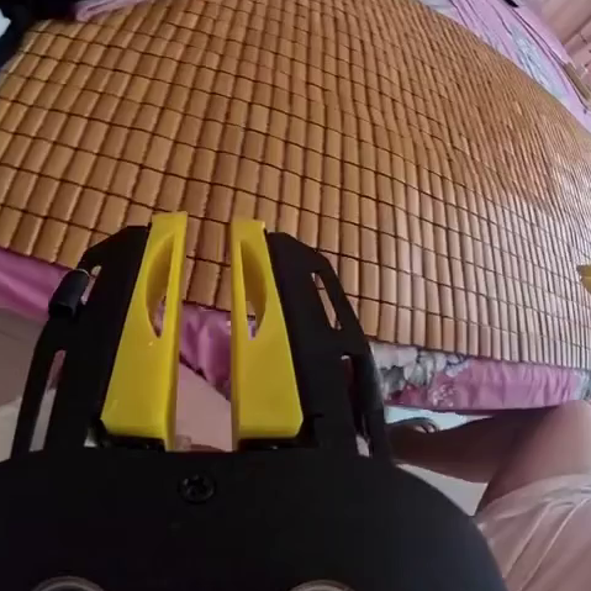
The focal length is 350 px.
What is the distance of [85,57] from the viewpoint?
276mm

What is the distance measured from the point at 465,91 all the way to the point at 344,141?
0.389 m

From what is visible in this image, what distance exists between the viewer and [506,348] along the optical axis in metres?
0.435

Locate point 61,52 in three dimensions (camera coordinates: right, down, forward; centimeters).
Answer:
(-25.8, -26.9, 26.3)

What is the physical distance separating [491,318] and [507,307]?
0.046 meters

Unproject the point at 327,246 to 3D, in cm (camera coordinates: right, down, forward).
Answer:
(3.3, -4.8, 35.0)

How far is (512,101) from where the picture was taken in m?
0.665

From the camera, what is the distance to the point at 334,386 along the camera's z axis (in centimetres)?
7.7

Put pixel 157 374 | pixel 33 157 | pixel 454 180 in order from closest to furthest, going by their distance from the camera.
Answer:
pixel 157 374 < pixel 33 157 < pixel 454 180

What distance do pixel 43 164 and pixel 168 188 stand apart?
0.408 feet

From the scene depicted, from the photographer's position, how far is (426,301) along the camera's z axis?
1.275 ft

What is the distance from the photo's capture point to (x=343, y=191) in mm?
374

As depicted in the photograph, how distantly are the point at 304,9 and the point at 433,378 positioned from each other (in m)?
0.563

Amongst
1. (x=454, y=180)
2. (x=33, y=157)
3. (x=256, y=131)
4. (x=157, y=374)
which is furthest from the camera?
(x=454, y=180)

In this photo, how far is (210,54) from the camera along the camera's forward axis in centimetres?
34.4

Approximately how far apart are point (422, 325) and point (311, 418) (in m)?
0.337

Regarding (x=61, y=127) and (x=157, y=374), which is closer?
(x=157, y=374)

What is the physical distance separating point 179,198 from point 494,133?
1.967 feet

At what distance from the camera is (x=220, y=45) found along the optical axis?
35.5 centimetres

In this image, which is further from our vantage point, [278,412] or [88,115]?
[88,115]

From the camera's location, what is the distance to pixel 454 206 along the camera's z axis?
452 millimetres

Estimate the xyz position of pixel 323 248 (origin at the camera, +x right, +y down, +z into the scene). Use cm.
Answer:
(2.9, -4.5, 34.8)

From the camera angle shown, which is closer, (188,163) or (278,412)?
(278,412)
